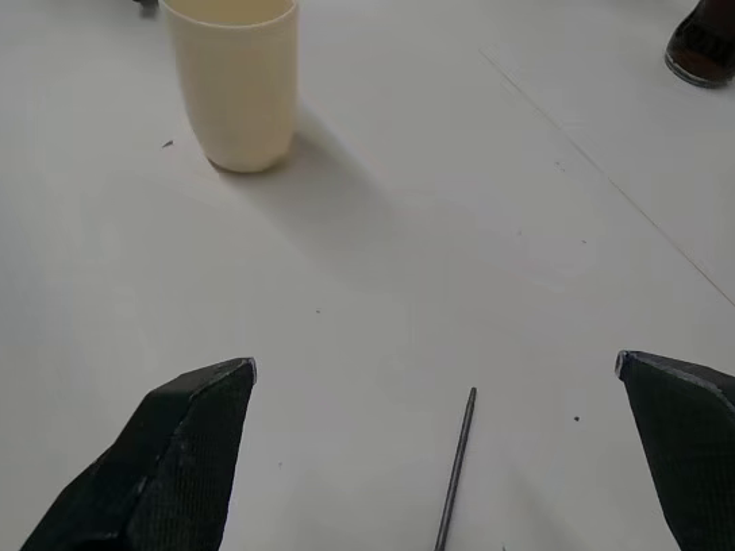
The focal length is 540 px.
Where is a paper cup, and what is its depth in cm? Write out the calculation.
Location: (233, 80)
Edges: (181, 87), (296, 87)
Apparent size = 296 − 181 = 115 px
Actual size ≈ 5.4 cm
Distance from the camera = focal length × actual size ÷ apparent size = 540 × 5.4 ÷ 115 = 25.4 cm
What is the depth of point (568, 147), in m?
0.338
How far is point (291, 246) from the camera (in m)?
0.265
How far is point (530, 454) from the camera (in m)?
0.224
